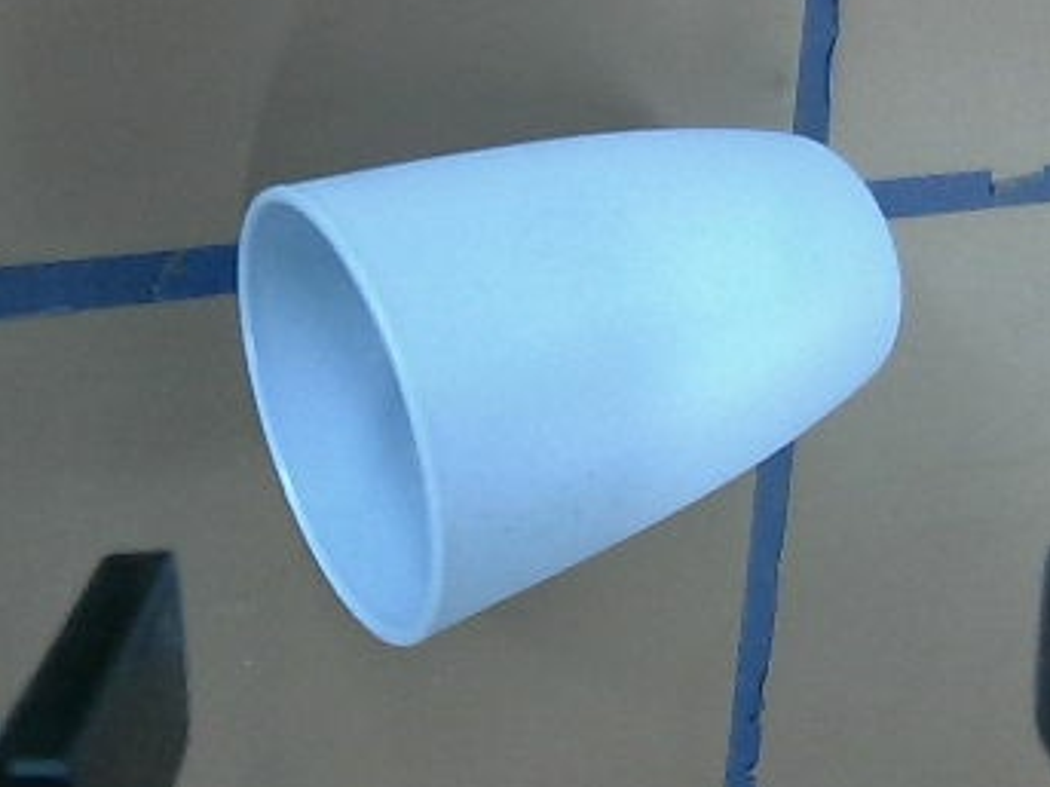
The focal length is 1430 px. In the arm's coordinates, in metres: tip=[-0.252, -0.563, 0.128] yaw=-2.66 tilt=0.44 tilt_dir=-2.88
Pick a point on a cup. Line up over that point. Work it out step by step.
Cup: at (518, 350)
Where the gripper would land: (437, 411)
Offset right in the image ~ 0.015 m
Offset up in the image ~ 0.006 m
Image right, in the arm's axes = (cos(yaw), sin(yaw)) = (cos(-2.66), sin(-2.66)) = (-0.886, -0.463)
Image up, in the arm's axes = (-sin(yaw), cos(yaw)) = (0.463, -0.886)
Move = offset right * image right + offset up * image up = 0.015 * (-0.886, -0.463) + 0.006 * (0.463, -0.886) = (-0.011, -0.012) m
Target = tip + move = (-0.252, -0.563) + (-0.011, -0.012) = (-0.263, -0.575) m
Length of the move = sqrt((-0.011)**2 + (-0.012)**2) = 0.016 m
Already lined up (within 0.02 m)? 0.016 < 0.02, so yes
